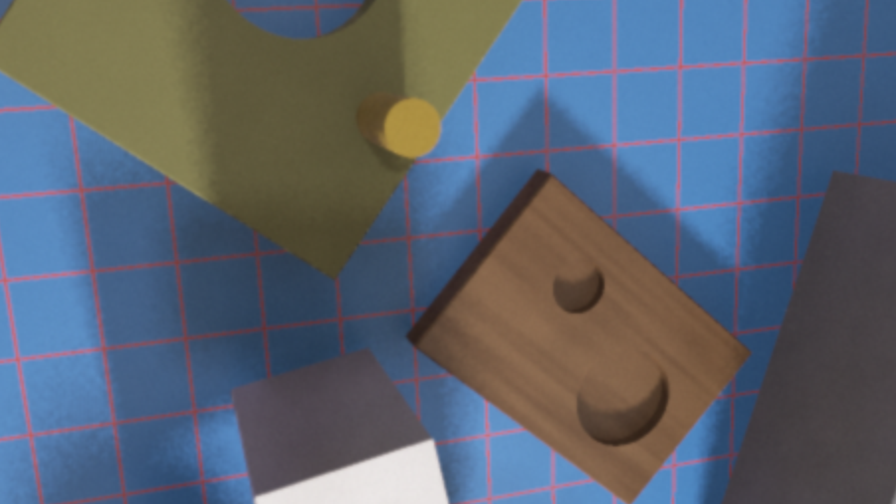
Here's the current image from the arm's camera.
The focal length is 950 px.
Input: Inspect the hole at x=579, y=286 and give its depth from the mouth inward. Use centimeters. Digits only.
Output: 0.3
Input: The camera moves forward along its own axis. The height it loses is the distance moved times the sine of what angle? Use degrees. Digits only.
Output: 70
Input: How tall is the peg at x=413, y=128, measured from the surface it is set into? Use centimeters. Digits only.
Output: 2.7
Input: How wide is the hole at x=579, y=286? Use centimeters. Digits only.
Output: 1.4
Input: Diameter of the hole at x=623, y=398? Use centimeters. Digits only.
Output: 2.6
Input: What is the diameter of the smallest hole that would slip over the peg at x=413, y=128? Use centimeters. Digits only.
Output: 1.1
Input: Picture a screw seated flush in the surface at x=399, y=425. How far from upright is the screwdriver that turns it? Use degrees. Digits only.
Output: 90
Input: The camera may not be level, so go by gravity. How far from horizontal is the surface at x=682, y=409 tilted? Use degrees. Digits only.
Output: 0
